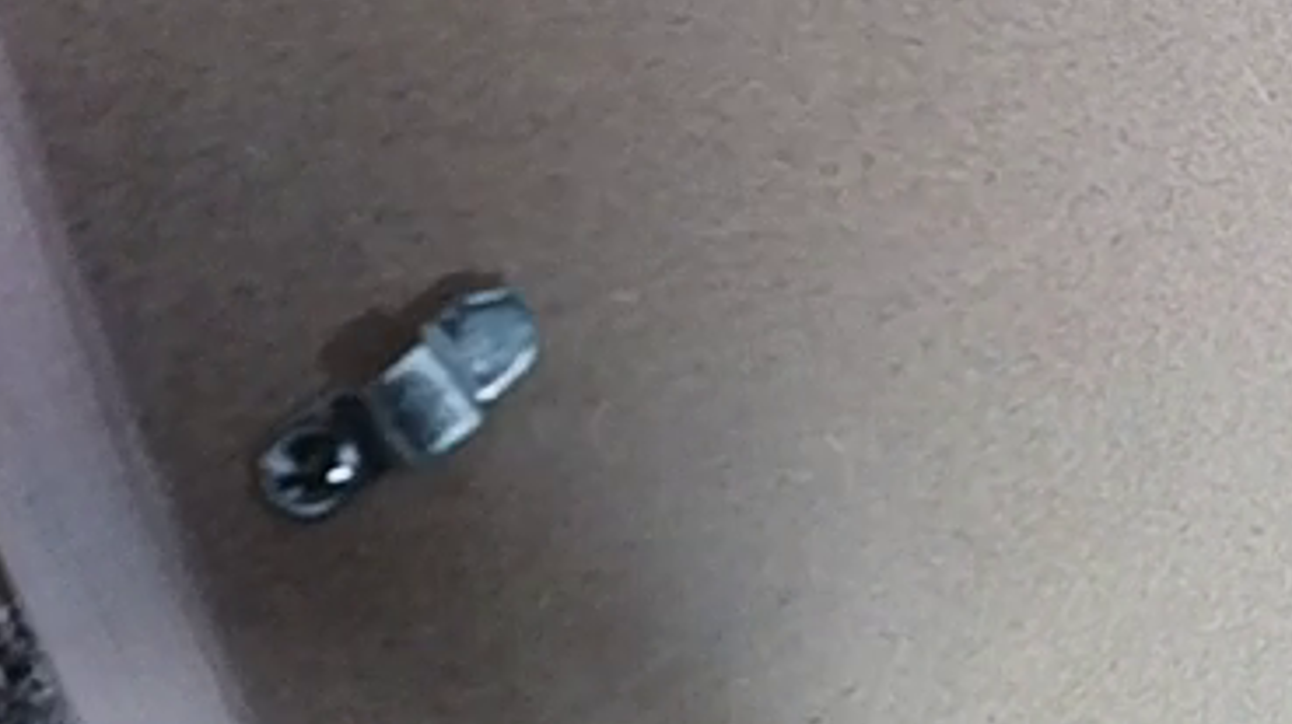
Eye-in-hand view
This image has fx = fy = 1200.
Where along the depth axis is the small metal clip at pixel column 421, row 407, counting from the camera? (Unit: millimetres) 101 millimetres
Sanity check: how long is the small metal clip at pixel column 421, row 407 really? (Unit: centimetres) 2.7 centimetres
